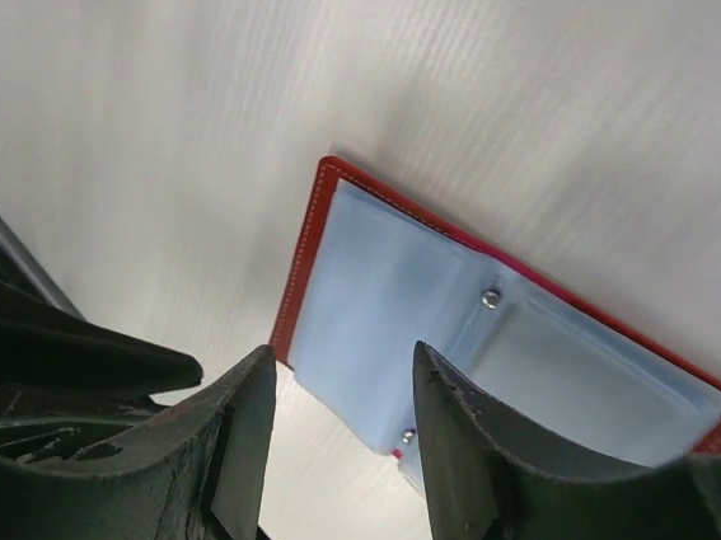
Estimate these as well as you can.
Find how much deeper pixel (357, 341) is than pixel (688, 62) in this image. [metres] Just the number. 0.077
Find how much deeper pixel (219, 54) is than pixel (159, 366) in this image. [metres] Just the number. 0.042
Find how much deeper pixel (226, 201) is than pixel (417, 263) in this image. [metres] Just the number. 0.062
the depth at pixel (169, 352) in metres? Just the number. 0.180
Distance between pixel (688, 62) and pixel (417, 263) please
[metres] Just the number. 0.094
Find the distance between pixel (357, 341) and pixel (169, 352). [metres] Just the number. 0.072
